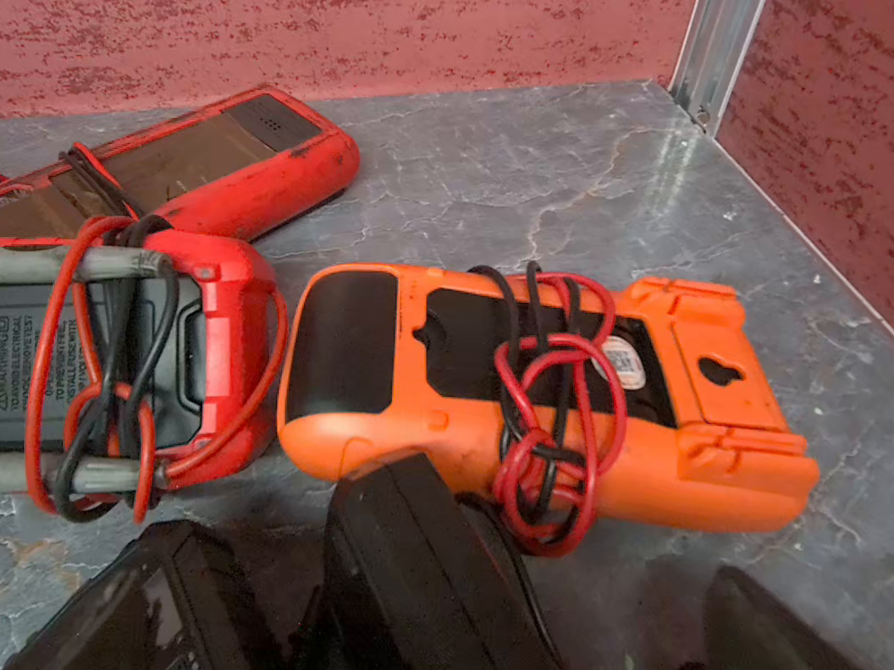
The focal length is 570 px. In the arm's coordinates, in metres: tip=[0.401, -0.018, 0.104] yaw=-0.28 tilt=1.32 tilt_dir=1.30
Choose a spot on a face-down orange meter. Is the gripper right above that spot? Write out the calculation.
Face-down orange meter: pixel (390, 384)
Going straight down, the gripper lands at: (424, 665)
Gap right in the picture ≈ -0.011 m
Gap up in the picture ≈ 0.073 m
Picture right, in the arm's axes = (cos(yaw), sin(yaw)) = (cos(-0.28), sin(-0.28)) = (0.961, -0.276)
Picture up, in the arm's axes = (-sin(yaw), cos(yaw)) = (0.276, 0.961)
Move = gap right × picture right + gap up × picture up = -0.011 × (0.961, -0.276) + 0.073 × (0.276, 0.961) = (0.010, 0.073) m
Goal = tip + move = (0.401, -0.018) + (0.010, 0.073) = (0.411, 0.055) m
Distance to move = √(0.010² + 0.073²) = 0.074 m
Lined up (within 0.02 m)? 0.074 ≥ 0.02, so no
